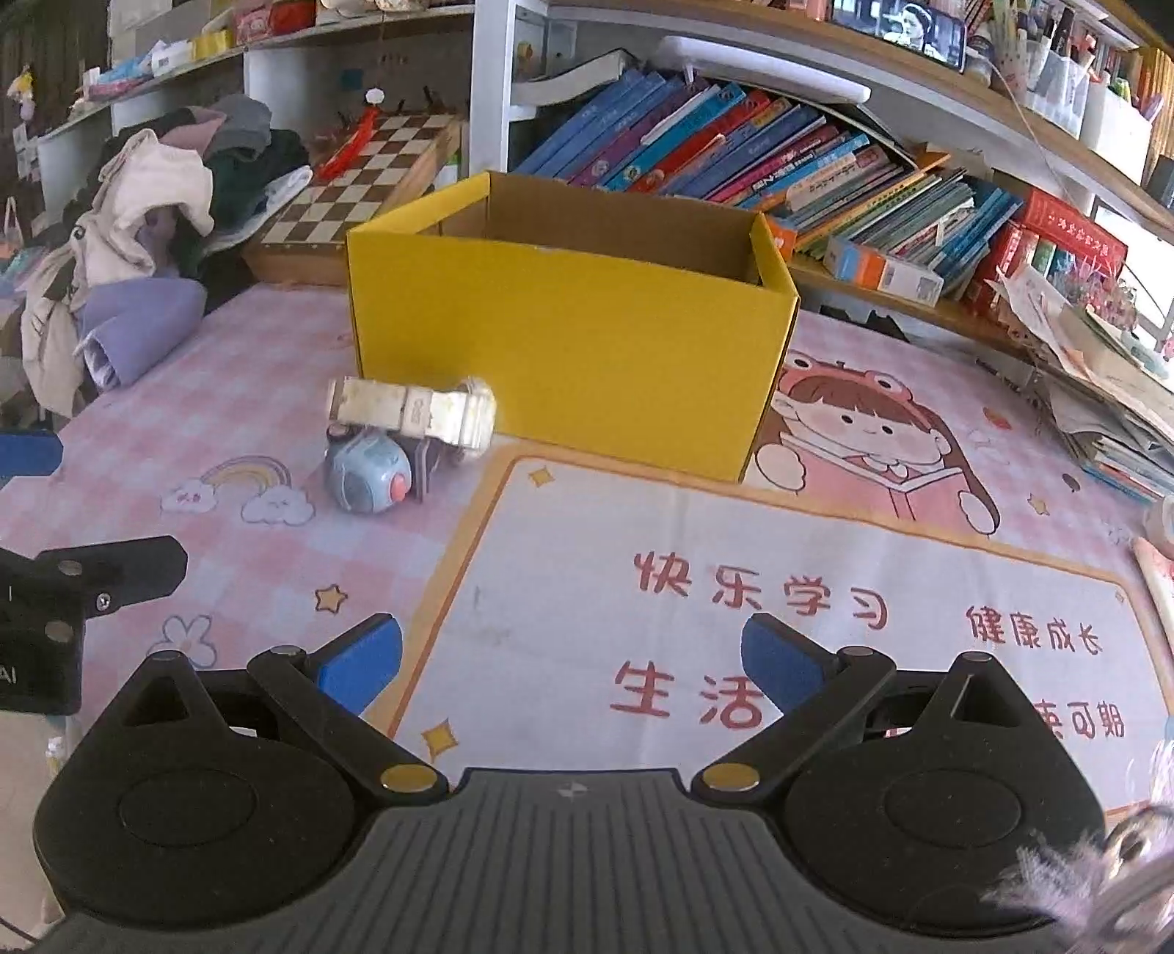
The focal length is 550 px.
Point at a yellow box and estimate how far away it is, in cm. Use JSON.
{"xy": [572, 331], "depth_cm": 26.6}
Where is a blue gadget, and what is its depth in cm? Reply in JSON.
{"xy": [367, 478], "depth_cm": 24.4}
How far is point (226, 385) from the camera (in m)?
0.346
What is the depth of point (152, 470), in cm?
27.4
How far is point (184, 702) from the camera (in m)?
0.062
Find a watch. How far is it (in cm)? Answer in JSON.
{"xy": [411, 415], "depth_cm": 24.3}
